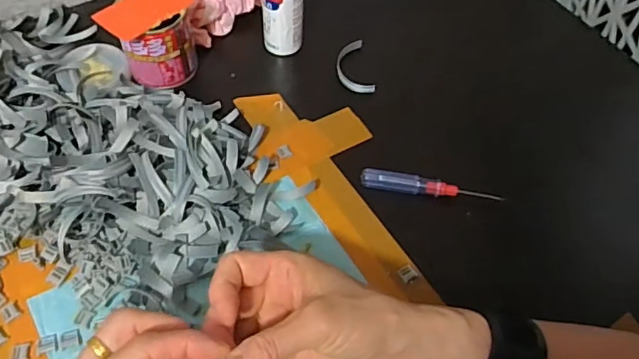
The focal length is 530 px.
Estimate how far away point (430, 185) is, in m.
0.45
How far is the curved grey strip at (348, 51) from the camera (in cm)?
53.8
